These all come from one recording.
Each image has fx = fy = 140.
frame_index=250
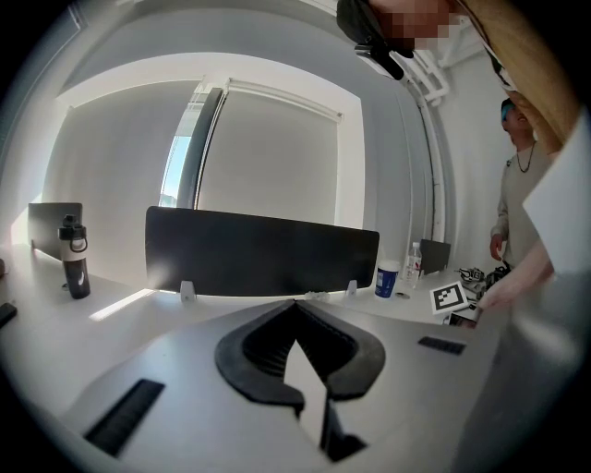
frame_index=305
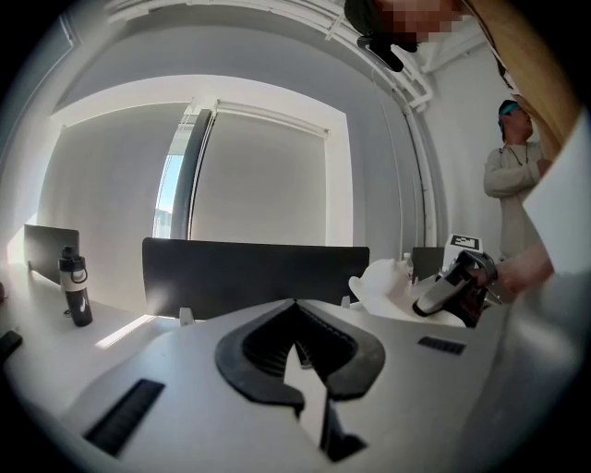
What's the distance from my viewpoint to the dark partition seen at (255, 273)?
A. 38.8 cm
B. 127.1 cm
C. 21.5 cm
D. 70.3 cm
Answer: A
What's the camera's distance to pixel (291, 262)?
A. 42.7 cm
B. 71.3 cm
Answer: A
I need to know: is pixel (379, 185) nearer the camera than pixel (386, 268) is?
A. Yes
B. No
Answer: B
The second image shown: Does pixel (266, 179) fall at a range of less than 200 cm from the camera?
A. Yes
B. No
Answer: A
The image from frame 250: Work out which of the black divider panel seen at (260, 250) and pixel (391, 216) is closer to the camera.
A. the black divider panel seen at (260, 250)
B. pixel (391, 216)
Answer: A
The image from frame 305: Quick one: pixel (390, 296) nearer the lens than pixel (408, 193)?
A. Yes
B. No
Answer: A
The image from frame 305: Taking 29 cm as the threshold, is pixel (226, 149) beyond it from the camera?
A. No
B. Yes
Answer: B
